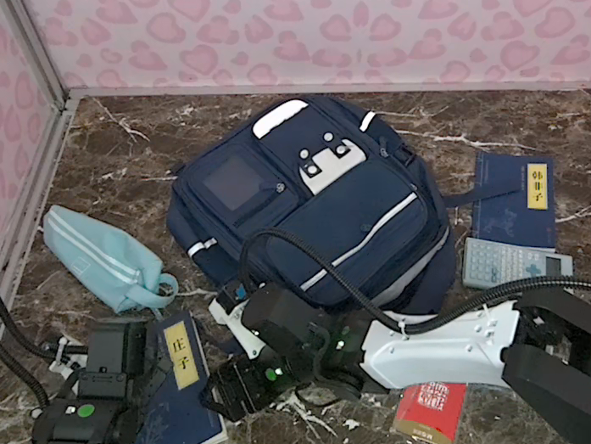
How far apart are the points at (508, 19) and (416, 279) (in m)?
0.526
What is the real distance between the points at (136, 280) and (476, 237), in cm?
52.8
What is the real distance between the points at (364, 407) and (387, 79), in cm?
63.4
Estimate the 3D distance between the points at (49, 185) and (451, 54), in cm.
76.9
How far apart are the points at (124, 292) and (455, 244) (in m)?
0.509
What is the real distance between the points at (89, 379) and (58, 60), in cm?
73.8
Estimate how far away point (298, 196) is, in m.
1.001
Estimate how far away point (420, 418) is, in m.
0.841
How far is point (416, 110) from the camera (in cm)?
119.7
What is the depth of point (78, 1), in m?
1.111
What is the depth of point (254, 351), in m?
0.769
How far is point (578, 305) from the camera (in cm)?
52.9
